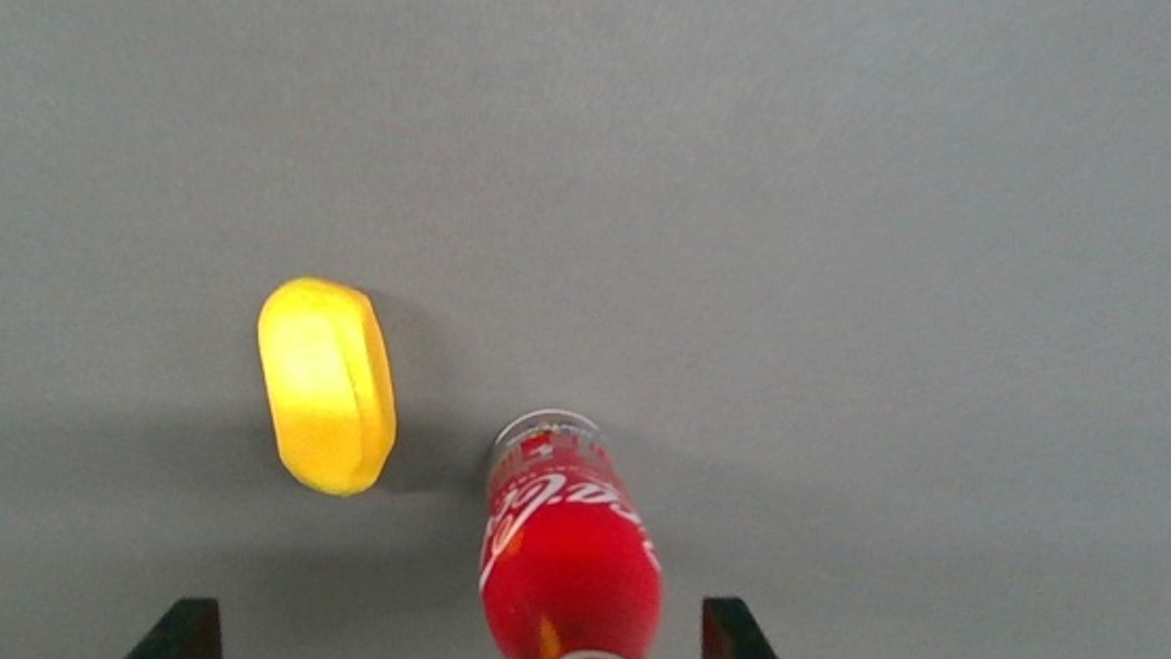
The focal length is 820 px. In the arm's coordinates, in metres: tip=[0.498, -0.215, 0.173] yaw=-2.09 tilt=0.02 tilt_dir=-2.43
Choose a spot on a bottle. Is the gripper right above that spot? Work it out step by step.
Bottle: pixel (570, 581)
Going straight down, the gripper lands at: (472, 409)
Offset right in the image: about 0.026 m
Offset up in the image: about -0.008 m
Image right, in the arm's axes = (cos(yaw), sin(yaw)) = (cos(-2.09), sin(-2.09)) = (-0.496, -0.868)
Image up, in the arm's axes = (-sin(yaw), cos(yaw)) = (0.868, -0.496)
Move = offset right * image right + offset up * image up = 0.026 * (-0.496, -0.868) + (-0.008) * (0.868, -0.496) = (-0.020, -0.019) m
Goal = tip + move = (0.498, -0.215) + (-0.020, -0.019) = (0.478, -0.234) m
Distance to move = sqrt((-0.020)^2 + (-0.019)^2) = 0.028 m
Lined up (within 0.02 m)? 0.028 >= 0.02, so no
